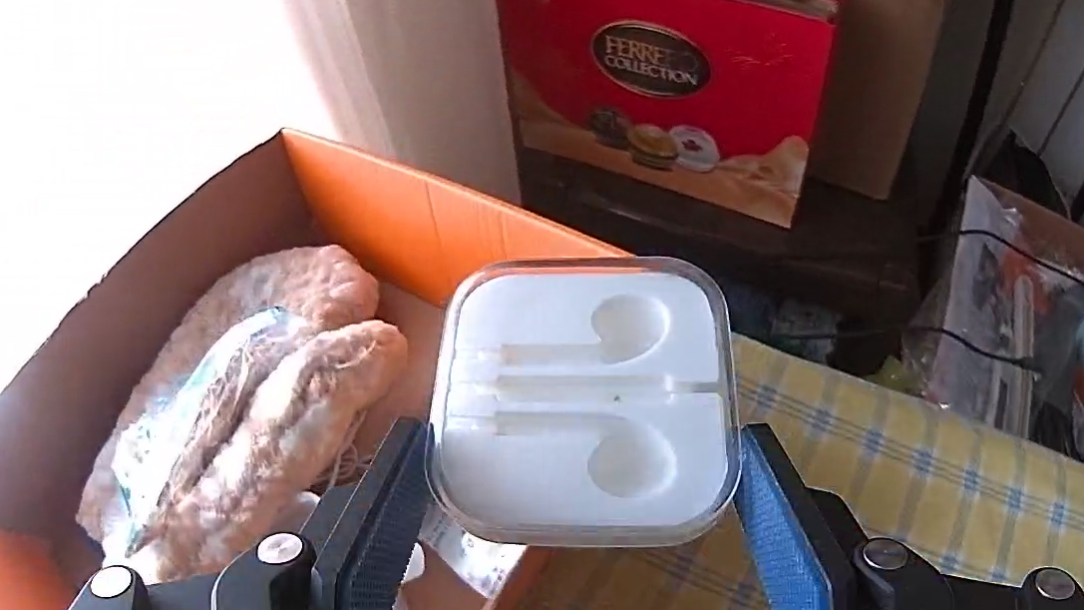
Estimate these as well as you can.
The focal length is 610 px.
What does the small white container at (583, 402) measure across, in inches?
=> 2.3 in.
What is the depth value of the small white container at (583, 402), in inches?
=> 4.6 in.
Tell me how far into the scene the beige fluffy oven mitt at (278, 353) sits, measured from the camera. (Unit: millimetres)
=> 212 mm.
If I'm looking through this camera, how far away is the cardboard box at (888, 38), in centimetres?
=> 48.6 cm.
